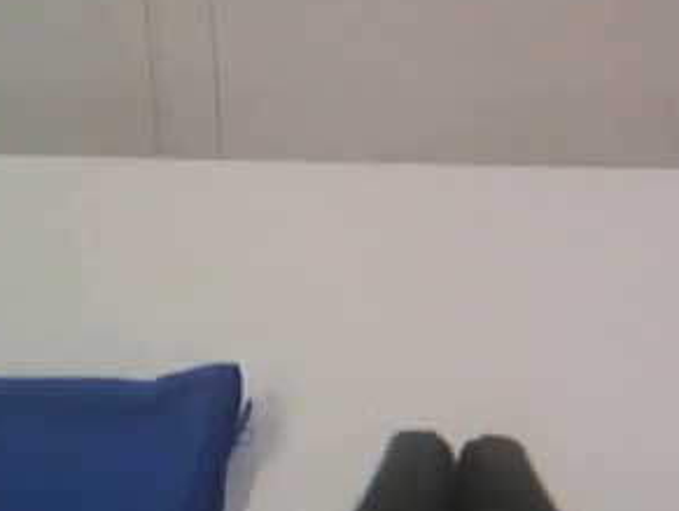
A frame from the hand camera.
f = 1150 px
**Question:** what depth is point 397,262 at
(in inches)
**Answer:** Depth: 25.3 inches.

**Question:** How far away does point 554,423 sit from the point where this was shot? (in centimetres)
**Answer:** It's roughly 50.1 centimetres from the lens.

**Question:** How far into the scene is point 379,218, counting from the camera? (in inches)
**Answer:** About 27.3 inches from the camera.

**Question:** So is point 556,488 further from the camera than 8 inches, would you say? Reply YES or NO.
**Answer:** YES

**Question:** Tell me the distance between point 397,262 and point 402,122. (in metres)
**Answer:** Roughly 0.353 metres.

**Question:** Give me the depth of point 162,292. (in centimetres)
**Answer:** It's roughly 61.6 centimetres from the lens.

